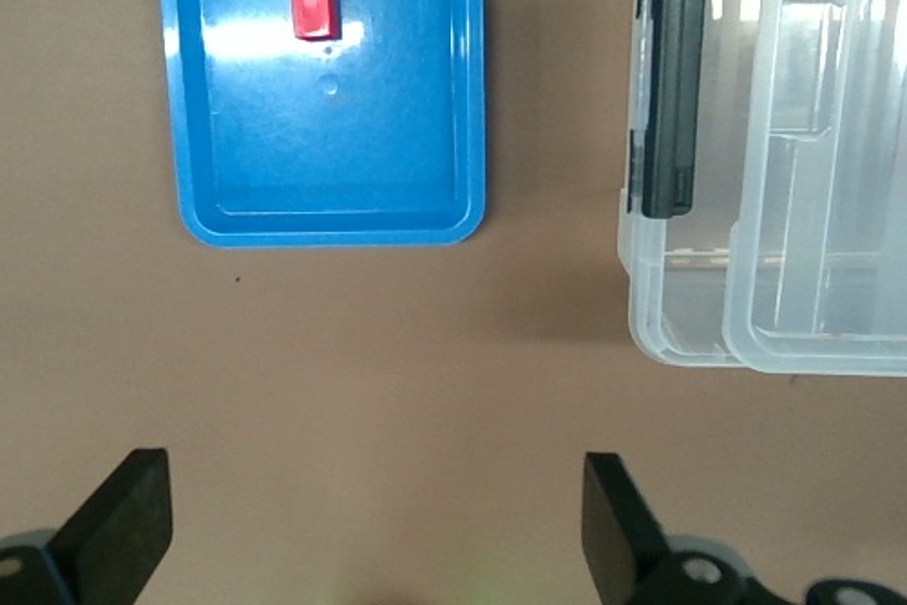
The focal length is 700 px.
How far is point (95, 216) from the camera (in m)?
0.64
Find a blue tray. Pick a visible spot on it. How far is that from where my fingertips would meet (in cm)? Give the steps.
Where the fingertips would meet: at (376, 494), depth ≈ 16.4 cm
Blue tray: at (348, 140), depth ≈ 61.7 cm
Forward = object depth - fingertip depth = 61.7 - 16.4 = 45.3 cm
Right of the fingertips ≈ -5.3 cm
Down from the fingertips ≈ -14.0 cm
Total distance = sqrt(forward^2 + right^2 + down^2) = sqrt(45.3^2 + (-5.3)^2 + (-14.0)^2) = 47.7 cm
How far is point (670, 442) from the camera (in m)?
0.66
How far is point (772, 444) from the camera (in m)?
0.66
